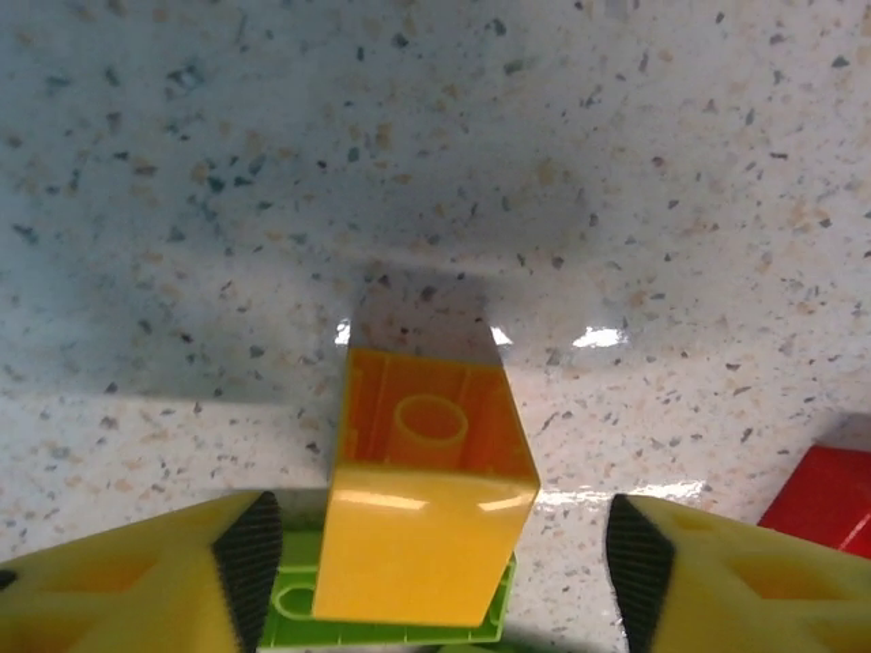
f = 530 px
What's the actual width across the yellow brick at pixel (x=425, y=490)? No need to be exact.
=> 32 millimetres
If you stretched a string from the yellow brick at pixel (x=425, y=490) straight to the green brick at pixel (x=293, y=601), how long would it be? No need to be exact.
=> 66 millimetres
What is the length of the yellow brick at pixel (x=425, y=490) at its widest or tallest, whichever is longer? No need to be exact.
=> 50 millimetres
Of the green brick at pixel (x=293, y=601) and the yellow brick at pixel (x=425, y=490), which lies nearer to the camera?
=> the yellow brick
